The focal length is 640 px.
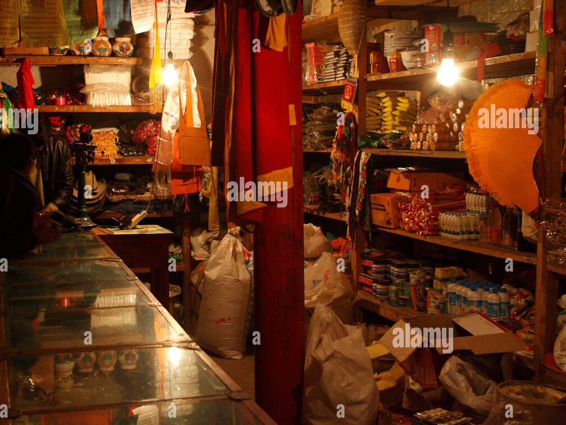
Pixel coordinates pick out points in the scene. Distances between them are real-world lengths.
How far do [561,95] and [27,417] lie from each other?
280cm

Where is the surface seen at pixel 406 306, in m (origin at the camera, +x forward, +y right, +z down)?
(4.50, 0.86, 0.65)

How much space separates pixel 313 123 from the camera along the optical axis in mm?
5762

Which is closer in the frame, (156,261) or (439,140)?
(439,140)

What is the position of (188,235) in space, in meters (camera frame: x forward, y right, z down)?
(6.14, -0.90, 0.22)

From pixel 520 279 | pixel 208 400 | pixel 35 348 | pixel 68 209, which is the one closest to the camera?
pixel 208 400

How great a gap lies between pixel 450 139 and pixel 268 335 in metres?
1.72

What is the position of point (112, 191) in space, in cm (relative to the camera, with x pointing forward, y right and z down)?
(590, -159, -20)

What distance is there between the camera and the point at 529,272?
150 inches

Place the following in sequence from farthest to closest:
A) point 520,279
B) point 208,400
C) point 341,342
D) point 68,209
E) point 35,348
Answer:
point 68,209 → point 520,279 → point 341,342 → point 35,348 → point 208,400

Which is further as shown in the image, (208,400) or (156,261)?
(156,261)

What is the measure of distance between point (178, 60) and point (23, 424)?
482 cm

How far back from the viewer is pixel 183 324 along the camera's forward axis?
604 centimetres

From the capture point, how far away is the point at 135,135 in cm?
608

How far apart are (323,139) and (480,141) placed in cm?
216

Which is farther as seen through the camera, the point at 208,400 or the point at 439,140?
the point at 439,140

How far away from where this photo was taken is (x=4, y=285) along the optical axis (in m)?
2.84

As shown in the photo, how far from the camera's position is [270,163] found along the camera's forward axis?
2.81 meters

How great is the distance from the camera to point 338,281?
4758mm

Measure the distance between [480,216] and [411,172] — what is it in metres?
0.66

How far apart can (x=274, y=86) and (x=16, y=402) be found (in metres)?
1.76

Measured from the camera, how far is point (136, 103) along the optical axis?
19.5 ft

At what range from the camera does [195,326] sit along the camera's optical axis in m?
6.03
